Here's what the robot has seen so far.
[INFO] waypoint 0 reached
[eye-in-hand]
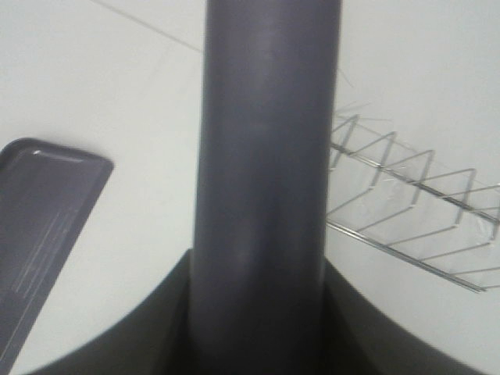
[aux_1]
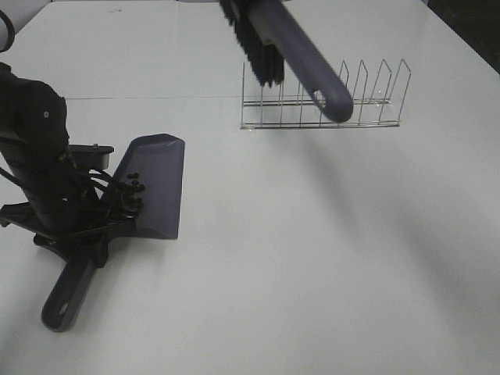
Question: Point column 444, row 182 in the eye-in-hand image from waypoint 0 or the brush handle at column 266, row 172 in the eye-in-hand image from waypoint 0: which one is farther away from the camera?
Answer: point column 444, row 182 in the eye-in-hand image from waypoint 0

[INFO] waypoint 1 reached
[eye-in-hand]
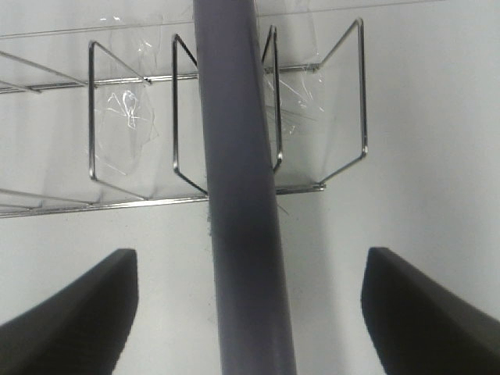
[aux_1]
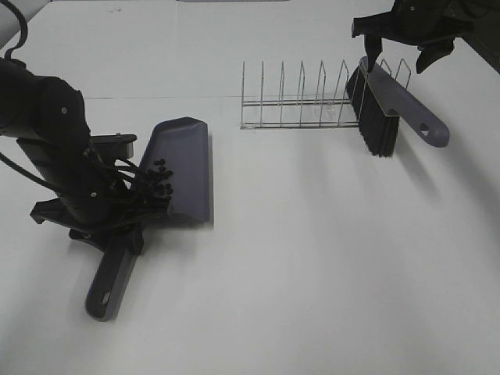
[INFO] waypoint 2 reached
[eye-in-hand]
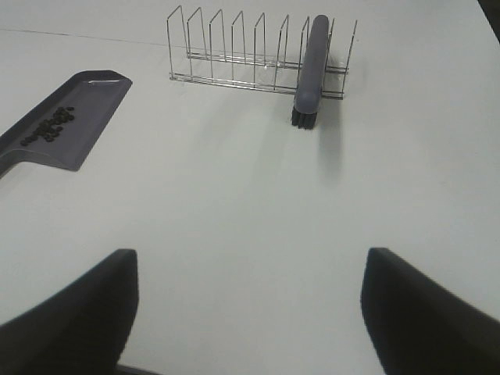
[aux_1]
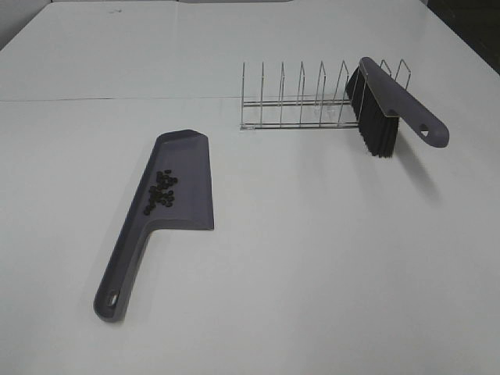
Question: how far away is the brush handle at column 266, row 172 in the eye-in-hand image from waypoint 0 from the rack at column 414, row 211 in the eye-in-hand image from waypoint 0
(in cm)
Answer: about 39.9 centimetres

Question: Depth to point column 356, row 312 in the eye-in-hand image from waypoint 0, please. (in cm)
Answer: about 8.2 centimetres

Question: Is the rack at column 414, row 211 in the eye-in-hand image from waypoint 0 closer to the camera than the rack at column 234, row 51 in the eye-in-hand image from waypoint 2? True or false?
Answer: true

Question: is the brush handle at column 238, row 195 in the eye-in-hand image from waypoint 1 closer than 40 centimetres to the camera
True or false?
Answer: true

